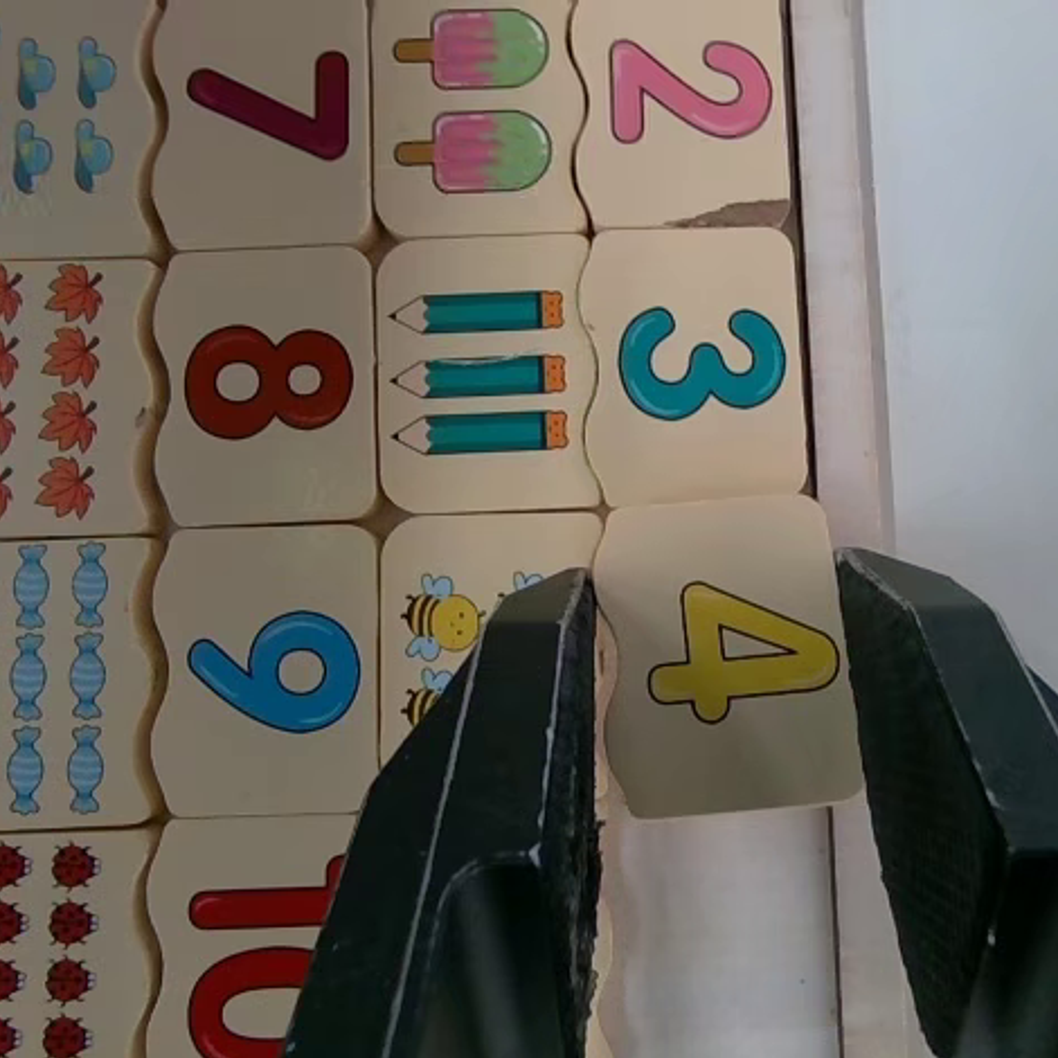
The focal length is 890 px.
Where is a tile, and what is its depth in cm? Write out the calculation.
Position in the image: (689, 309)
Edges: (684, 230), (701, 497)
Size in the image = √((701 − 684)² + (497 − 230)²) = 268 px
Physical size ≈ 3.5 cm
Distance = focal length × physical size / size in the image = 890 × 3.5 / 268 = 11.6 cm
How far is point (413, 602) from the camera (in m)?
0.110
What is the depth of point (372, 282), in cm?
11.3
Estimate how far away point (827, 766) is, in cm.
10.6
